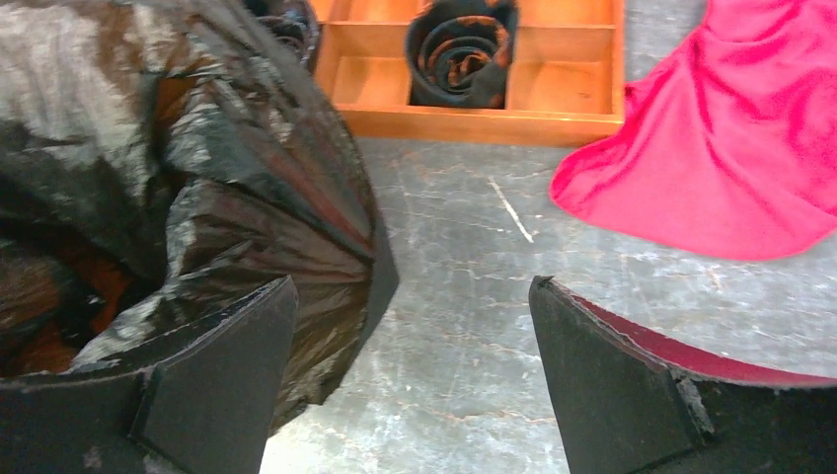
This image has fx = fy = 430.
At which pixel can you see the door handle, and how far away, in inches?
Not in frame.
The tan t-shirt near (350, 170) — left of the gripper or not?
Not in this picture.
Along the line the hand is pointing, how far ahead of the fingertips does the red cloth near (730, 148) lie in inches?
~7.5 in.
